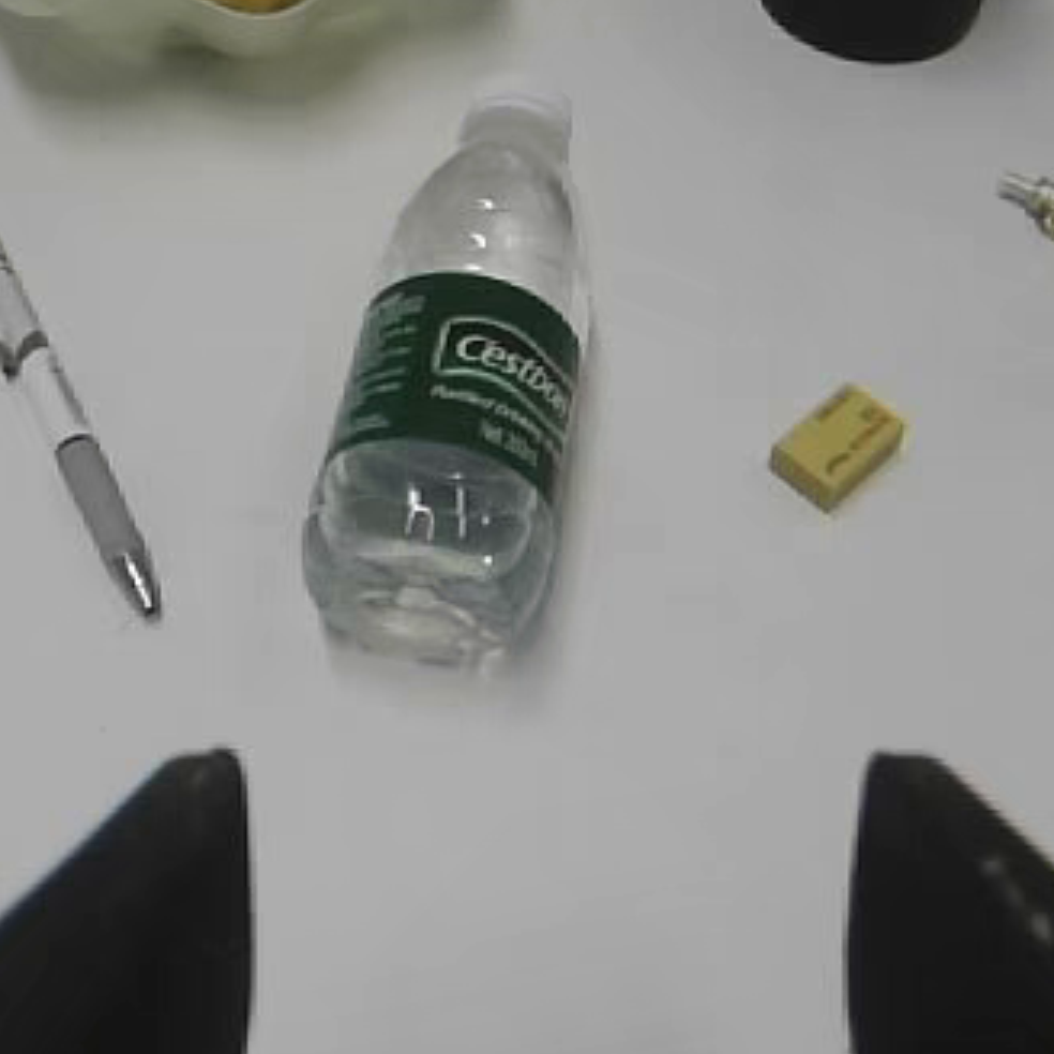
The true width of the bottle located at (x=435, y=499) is 5 cm.
